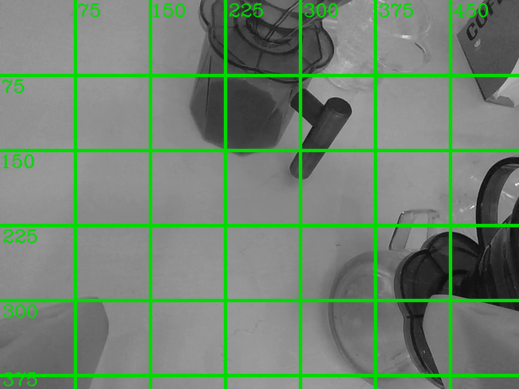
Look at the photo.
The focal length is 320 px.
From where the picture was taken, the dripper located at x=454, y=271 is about 19.0 cm away.
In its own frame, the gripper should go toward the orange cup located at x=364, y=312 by 8.3 cm to the right and 12.7 cm down.
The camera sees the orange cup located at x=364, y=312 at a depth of 25.9 cm.
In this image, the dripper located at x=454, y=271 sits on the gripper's right.
